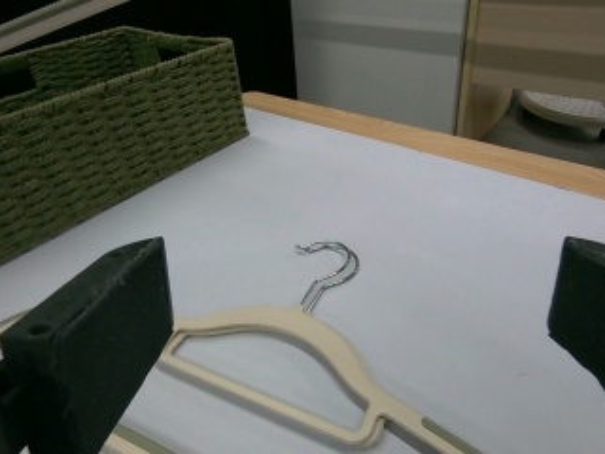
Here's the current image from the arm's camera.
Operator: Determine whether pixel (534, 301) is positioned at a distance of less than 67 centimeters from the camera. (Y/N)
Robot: Y
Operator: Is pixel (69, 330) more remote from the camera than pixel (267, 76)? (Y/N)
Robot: N
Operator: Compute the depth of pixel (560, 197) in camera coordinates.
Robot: Maybe 37.2 centimeters.
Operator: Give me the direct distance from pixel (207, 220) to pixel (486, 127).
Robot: Just about 164.3 centimeters.
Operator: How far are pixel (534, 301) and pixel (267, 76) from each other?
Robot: I get 139.3 centimeters.
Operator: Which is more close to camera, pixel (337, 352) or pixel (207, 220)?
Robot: Should be pixel (337, 352).
